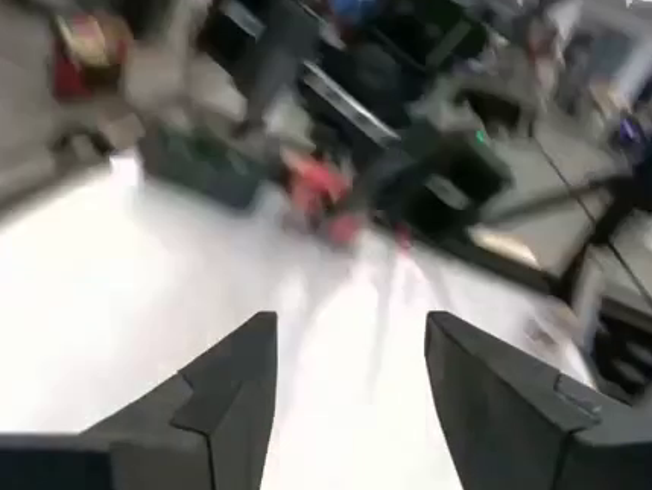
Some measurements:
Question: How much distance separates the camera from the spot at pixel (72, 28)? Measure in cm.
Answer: 272.6 centimeters.

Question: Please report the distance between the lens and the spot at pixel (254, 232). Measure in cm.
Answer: 67.0 centimeters.

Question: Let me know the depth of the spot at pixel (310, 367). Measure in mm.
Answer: 493 millimeters.

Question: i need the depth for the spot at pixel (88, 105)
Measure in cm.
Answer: 280.0 centimeters.

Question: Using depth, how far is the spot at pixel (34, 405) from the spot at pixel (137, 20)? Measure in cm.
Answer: 361.6 centimeters.

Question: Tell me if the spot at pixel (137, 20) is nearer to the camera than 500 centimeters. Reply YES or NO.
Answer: YES.

